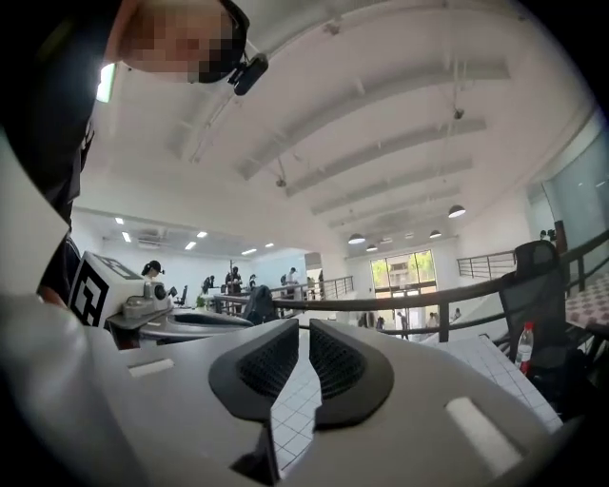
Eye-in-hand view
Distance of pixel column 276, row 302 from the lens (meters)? 1.289 m
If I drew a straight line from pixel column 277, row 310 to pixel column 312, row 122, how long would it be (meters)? 2.779 m
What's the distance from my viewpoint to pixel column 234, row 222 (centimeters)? 275.8 cm
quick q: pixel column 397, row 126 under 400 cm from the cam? yes
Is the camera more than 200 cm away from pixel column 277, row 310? no
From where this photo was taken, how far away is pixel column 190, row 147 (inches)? 68.0 in
